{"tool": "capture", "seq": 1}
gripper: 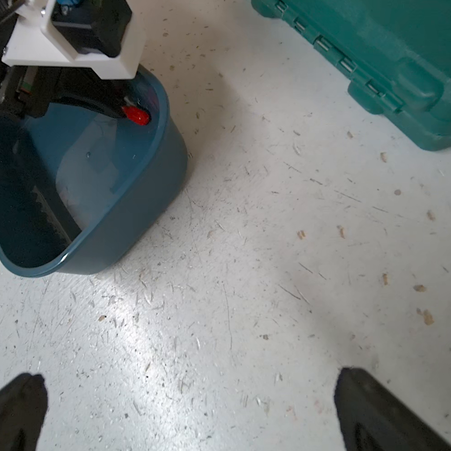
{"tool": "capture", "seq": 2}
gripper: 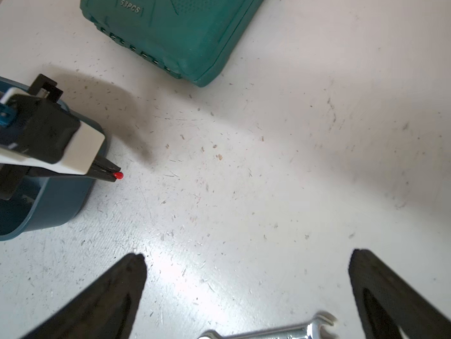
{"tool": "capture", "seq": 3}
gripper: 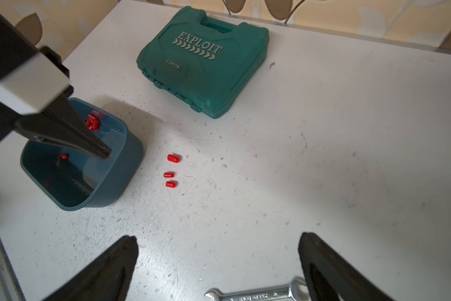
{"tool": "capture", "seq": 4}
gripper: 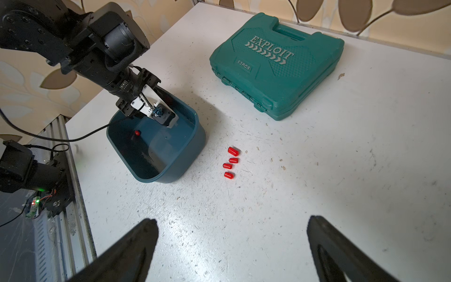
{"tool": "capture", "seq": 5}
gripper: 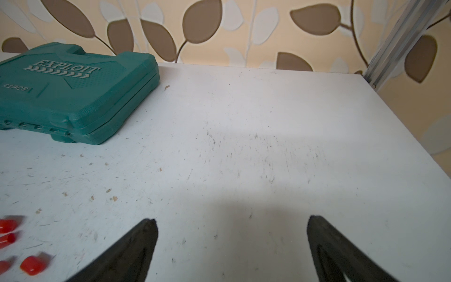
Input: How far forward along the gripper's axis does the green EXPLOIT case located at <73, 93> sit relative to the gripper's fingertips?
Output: 16.4cm.
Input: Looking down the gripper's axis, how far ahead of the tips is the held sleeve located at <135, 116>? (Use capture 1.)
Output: 20.7cm.
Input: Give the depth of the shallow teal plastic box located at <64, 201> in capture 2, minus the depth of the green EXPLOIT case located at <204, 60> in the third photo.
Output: -6.4cm.
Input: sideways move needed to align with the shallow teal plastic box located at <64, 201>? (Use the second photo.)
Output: Left: 22.3cm.
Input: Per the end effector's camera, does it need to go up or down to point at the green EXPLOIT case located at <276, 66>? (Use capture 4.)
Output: Up.
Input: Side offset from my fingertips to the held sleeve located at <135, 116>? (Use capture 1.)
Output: Left: 4.3cm.
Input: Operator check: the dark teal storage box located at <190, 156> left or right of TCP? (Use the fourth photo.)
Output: Left.
